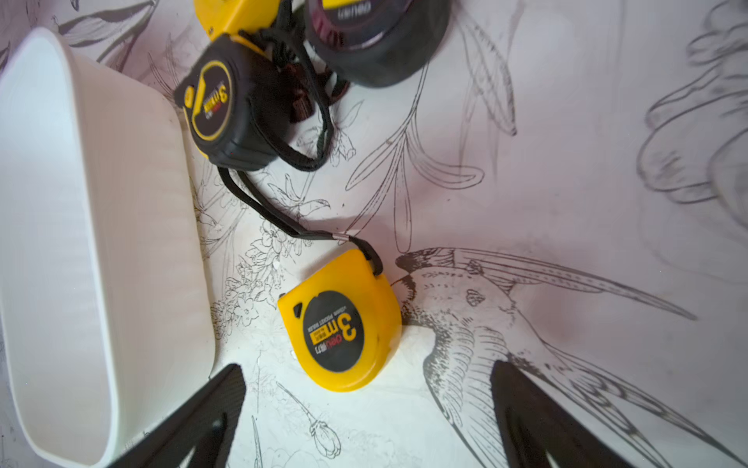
- pointing line of jaws within 1 in of the yellow tape measure at pixel <342, 324>
Return a boolean.
- True
- how far do the fingers have to go forward to get to the yellow tape measure at pixel <342, 324>
Round it.
- 1 in ahead.
